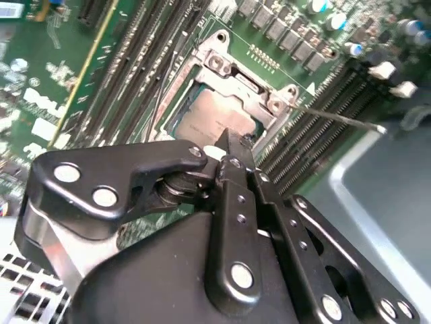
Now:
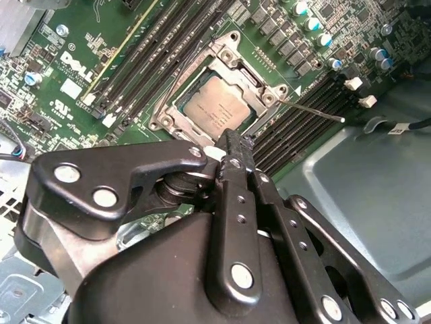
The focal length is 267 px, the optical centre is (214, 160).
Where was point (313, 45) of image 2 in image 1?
[322, 31]
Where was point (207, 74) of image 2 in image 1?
[196, 88]
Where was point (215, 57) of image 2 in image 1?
[202, 66]
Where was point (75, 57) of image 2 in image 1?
[41, 93]
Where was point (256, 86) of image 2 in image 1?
[258, 92]
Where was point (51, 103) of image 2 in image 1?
[25, 149]
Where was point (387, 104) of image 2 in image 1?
[428, 89]
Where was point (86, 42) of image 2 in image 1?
[49, 73]
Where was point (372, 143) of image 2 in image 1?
[416, 142]
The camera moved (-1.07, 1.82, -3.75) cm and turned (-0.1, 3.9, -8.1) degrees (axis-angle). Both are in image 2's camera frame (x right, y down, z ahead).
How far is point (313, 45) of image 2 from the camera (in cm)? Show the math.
Match in image 1: (322, 31)
Lens distortion: small
Without the rotation = (322, 31) rotated by (0.1, -3.9, 8.1) degrees = (318, 49)
Shift in x = 318 - 313 = 5 px, too small to triangulate
Estimated depth ≈ 19.8 cm
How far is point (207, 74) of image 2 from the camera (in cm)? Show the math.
Match in image 1: (196, 88)
Lens distortion: small
Without the rotation = (196, 88) rotated by (0.1, -3.9, 8.1) degrees = (188, 84)
Shift in x = 188 - 207 = -19 px
Pixels from centre = 188 - 214 = -26 px
Depth = (focal length * move right - pixels from centre * move ahead) / shift = (267 * (-1.07) - (-26) * (-3.75)) / (-19) = (-285.69 - 97.5) / (-19) = -383.19 / (-19) = 20.2 cm
